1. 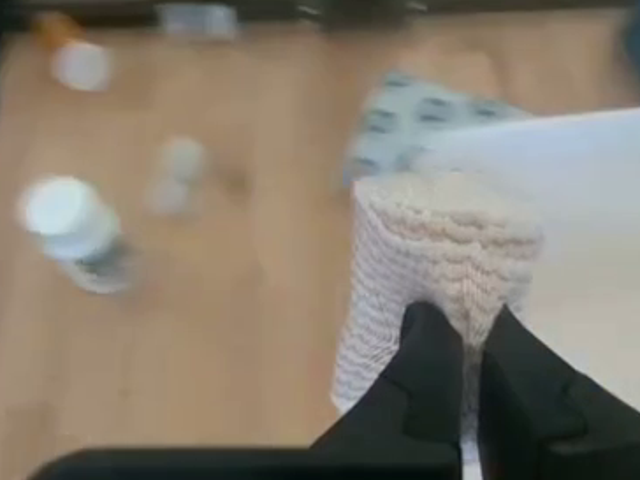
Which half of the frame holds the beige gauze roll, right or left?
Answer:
Right.
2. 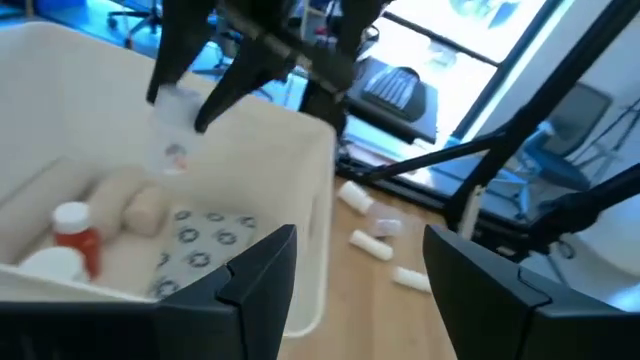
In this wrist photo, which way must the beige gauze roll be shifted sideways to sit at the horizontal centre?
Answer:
Right.
